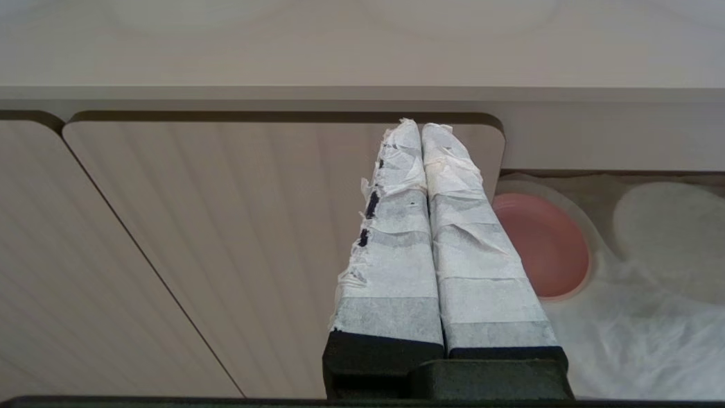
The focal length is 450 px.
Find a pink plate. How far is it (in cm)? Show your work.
Location: (540, 227)
Opposite edges: (524, 194), (574, 293)
Size in the image = √((574 − 524)² + (293 − 194)²) = 111 px
Real size ≈ 17.7 cm
Depth = focal length × real size ÷ size in the image = 450 × 17.7 ÷ 111 = 71.8 cm
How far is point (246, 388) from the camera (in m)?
0.85
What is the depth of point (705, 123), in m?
0.37
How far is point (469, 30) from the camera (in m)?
0.41
